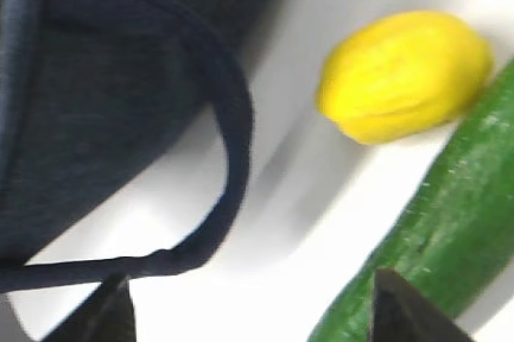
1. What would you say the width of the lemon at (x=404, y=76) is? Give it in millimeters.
44 mm
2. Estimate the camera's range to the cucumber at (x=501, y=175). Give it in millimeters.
189 mm
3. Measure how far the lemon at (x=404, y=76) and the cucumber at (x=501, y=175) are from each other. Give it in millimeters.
48 mm
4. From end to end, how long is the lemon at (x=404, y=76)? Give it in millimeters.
66 mm
